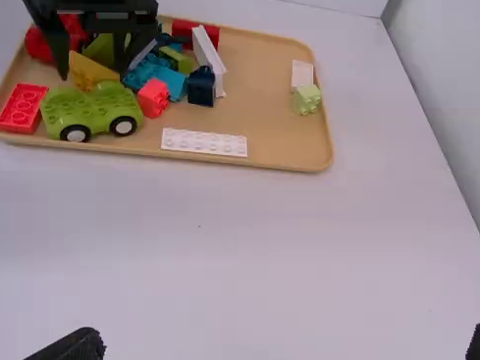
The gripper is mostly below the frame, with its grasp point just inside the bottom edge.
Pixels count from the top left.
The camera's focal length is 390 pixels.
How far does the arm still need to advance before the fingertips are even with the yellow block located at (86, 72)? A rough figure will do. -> 38 cm
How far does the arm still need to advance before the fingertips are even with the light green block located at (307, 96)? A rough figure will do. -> 44 cm
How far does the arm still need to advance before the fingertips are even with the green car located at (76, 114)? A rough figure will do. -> 33 cm
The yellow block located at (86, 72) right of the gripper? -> no
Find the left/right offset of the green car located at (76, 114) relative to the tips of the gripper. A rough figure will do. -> 22 cm to the left
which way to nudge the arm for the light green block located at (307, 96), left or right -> right
